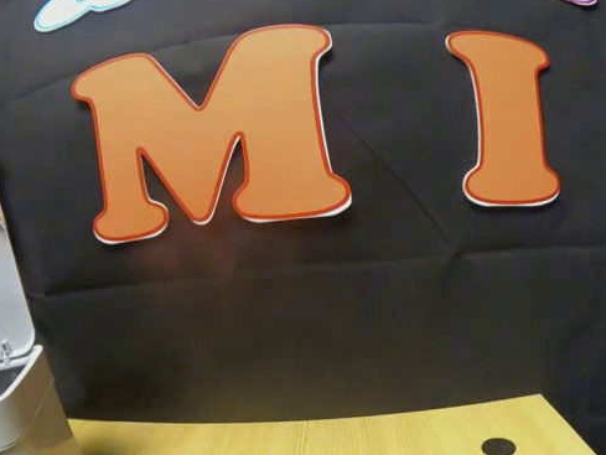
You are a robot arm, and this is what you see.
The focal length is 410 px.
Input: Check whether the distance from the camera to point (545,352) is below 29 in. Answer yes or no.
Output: yes
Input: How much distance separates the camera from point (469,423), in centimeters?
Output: 50.0
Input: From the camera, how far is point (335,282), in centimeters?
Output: 48.9
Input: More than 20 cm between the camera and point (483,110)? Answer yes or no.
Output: yes
